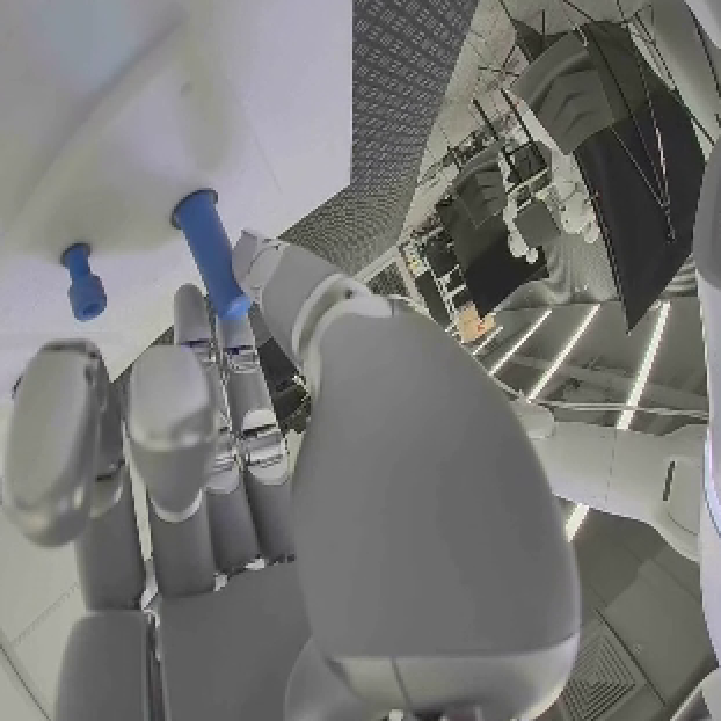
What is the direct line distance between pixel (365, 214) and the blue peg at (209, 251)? approx. 0.235 m
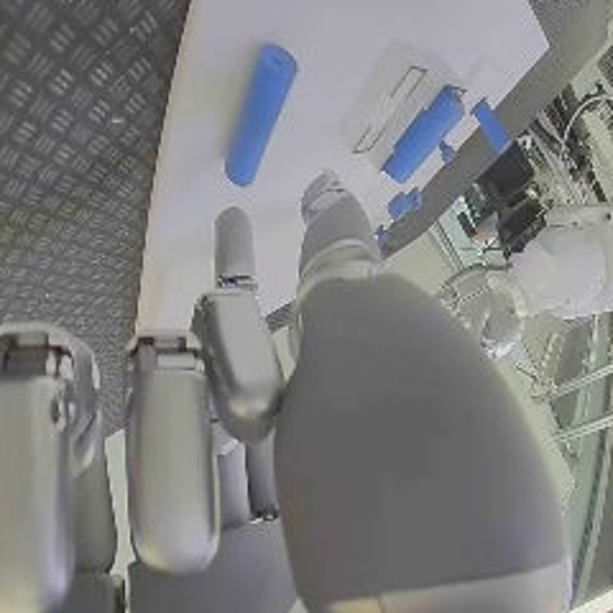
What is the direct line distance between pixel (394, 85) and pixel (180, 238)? approx. 0.132 m
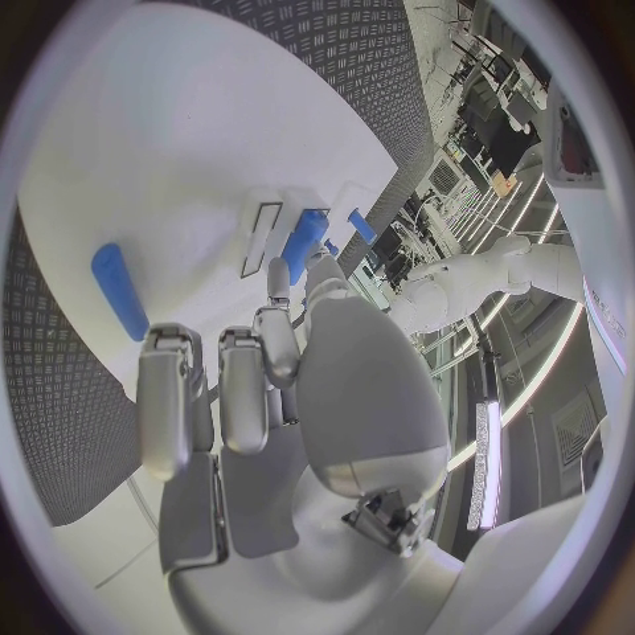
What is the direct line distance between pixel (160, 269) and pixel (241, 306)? approx. 0.111 m
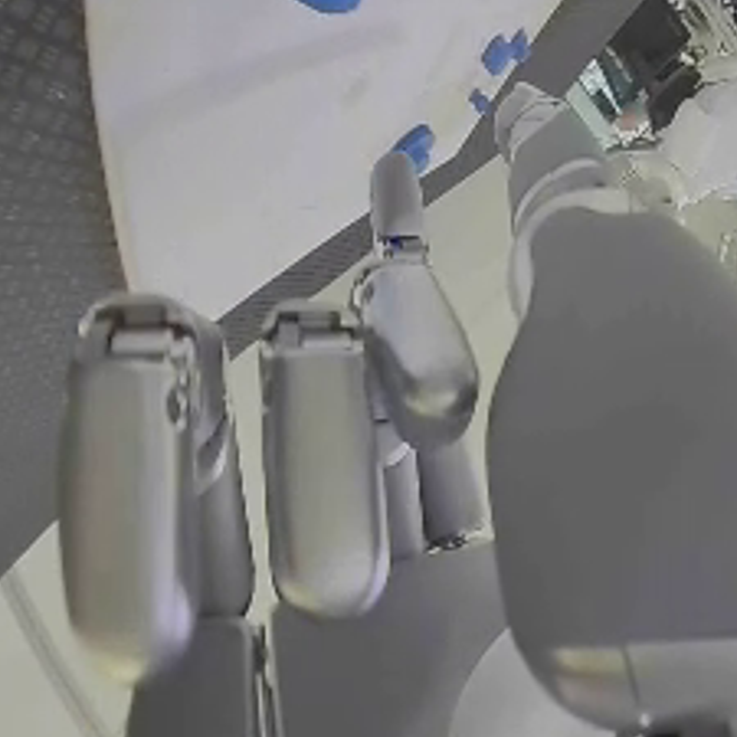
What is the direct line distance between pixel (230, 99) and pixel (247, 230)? approx. 0.118 m
